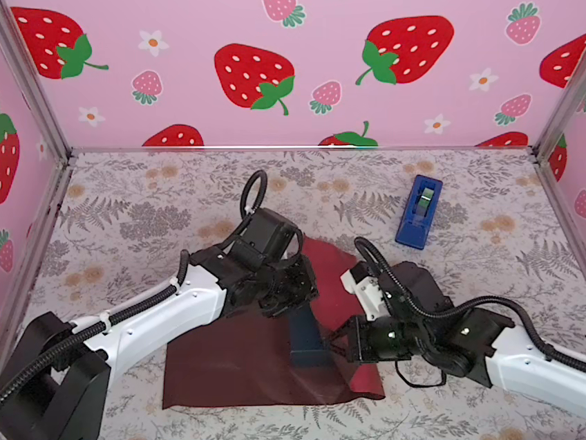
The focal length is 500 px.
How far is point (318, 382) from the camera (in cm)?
88.1
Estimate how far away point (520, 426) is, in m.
0.83
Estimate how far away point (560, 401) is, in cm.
52.6
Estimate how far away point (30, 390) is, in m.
0.45
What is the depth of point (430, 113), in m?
1.21
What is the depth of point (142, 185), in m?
1.18
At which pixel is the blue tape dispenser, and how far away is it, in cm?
(415, 223), 102.0 cm
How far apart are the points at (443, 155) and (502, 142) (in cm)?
17.1
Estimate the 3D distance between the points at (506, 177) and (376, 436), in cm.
68.5
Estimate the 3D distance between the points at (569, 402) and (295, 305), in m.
0.40
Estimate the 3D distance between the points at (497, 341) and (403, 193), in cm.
60.8
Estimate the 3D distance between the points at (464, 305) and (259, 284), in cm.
26.2
